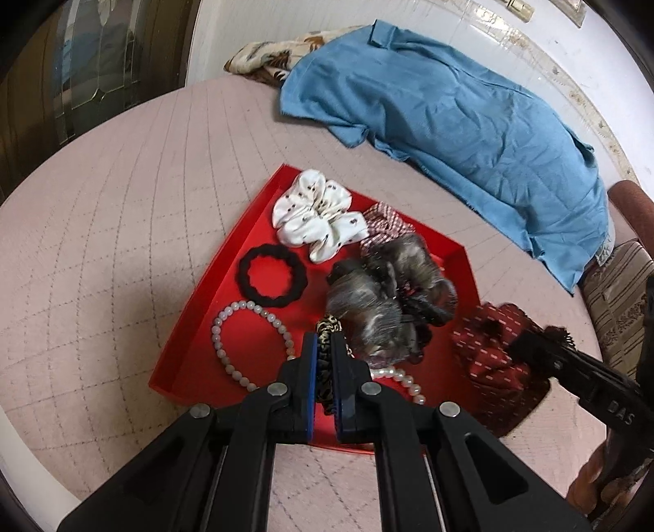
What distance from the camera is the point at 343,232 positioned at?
20.2cm

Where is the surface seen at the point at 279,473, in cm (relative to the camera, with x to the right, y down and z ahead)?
(-2.6, 11.6, 11.1)

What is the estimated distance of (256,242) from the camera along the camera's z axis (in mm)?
204

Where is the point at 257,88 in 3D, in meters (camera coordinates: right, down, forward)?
(-0.162, -0.450, 0.470)

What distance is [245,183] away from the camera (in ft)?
0.842

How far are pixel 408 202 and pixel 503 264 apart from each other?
0.690ft

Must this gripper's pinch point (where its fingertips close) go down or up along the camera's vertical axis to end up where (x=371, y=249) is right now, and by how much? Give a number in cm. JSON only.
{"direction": "up", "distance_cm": 5.4}

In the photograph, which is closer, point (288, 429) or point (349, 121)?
point (288, 429)

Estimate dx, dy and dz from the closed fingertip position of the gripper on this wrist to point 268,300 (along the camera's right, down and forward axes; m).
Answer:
(-0.038, -0.016, 0.041)

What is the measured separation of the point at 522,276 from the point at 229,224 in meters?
0.497

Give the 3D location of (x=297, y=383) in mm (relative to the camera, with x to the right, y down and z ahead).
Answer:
(-9, 38, 82)

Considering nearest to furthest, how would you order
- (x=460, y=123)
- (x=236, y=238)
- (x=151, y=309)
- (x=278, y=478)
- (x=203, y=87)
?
1. (x=278, y=478)
2. (x=151, y=309)
3. (x=236, y=238)
4. (x=460, y=123)
5. (x=203, y=87)

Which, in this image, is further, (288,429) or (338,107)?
(338,107)

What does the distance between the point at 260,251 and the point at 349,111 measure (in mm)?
409

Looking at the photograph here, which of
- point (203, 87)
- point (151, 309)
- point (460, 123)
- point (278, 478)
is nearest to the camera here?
point (278, 478)

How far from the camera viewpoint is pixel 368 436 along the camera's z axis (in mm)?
64

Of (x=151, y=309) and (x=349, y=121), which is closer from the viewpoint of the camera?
(x=151, y=309)

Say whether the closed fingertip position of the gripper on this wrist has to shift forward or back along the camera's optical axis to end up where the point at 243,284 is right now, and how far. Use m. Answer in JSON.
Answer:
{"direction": "forward", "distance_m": 0.042}

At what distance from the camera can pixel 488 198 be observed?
1.515 feet

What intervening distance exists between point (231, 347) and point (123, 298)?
91 millimetres

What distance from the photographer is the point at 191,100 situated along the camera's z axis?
37.8 cm

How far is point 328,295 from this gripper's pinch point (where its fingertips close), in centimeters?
2.9

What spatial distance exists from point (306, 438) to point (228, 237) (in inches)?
5.23

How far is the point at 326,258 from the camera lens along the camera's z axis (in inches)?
8.04

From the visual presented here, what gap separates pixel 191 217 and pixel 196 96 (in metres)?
0.416

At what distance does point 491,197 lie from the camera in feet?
1.517

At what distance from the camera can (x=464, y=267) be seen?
0.258 metres
